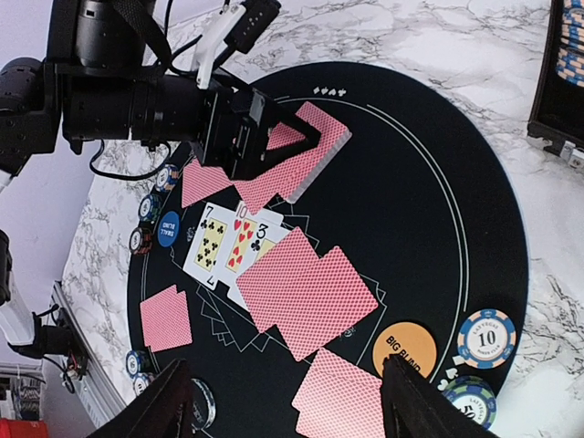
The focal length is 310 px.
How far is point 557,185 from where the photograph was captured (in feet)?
0.564

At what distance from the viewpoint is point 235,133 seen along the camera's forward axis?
0.753 feet

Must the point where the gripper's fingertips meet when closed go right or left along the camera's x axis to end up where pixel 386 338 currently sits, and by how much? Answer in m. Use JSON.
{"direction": "right", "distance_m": 0.075}

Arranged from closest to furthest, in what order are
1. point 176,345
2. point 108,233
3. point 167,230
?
point 176,345, point 167,230, point 108,233

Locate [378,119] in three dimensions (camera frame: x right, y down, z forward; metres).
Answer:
(0.087, -0.090, 0.272)

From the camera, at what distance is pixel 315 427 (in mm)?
225

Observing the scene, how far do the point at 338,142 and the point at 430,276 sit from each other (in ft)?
0.467

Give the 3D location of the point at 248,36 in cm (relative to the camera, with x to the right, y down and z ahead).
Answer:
(-2.8, -14.0, 21.7)

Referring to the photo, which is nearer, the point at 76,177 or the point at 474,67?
the point at 474,67

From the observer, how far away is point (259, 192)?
12.50 inches

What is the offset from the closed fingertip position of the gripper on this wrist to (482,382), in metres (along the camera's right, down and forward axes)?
(0.131, 0.059, 0.067)

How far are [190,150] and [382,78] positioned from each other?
0.274 meters

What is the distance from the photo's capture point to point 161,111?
21.4cm

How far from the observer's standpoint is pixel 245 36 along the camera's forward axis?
0.215 m

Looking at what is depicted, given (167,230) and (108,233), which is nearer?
(167,230)

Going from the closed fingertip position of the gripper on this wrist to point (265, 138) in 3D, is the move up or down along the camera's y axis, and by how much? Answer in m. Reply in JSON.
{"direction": "up", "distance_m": 0.110}

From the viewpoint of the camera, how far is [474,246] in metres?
0.199

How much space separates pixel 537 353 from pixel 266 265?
24.4 centimetres

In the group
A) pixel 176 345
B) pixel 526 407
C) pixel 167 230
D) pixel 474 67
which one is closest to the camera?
pixel 526 407

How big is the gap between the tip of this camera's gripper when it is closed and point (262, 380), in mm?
201

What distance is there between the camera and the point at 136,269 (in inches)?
16.86

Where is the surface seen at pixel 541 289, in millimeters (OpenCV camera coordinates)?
(179, 51, 164)

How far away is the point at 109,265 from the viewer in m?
0.488

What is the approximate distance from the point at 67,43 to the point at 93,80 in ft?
0.122

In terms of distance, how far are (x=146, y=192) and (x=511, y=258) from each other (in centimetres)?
48.4

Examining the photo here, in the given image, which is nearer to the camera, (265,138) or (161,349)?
(265,138)

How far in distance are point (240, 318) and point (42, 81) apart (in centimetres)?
27.5
